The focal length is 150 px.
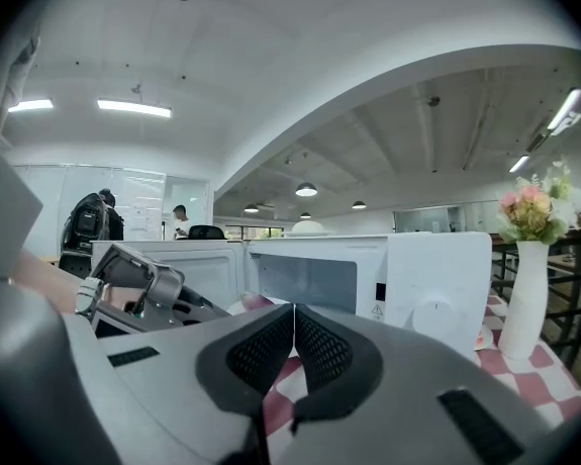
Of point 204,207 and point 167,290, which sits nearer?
point 167,290

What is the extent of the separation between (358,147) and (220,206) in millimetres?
4556

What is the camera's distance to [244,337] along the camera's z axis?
6.4cm

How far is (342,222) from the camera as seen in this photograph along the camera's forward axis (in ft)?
16.874

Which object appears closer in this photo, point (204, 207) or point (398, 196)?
point (204, 207)

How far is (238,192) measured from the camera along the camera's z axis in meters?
5.014

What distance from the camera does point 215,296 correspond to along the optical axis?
1.103 feet

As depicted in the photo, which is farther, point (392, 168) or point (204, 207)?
point (392, 168)

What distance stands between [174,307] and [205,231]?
4.217 ft

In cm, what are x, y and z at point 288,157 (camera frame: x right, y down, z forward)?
(-5.9, -184.9, 353.0)

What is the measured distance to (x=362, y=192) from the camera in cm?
493.9

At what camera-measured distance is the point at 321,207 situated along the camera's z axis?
5.321 metres

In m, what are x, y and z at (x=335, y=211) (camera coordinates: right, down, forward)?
(1.593, -0.730, 5.197)

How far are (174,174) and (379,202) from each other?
225.53 inches

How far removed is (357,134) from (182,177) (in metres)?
3.846

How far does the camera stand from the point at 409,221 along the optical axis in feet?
13.905

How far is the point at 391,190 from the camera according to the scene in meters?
4.255

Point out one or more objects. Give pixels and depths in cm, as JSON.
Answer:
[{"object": "microwave", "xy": [432, 280], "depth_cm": 10.1}]
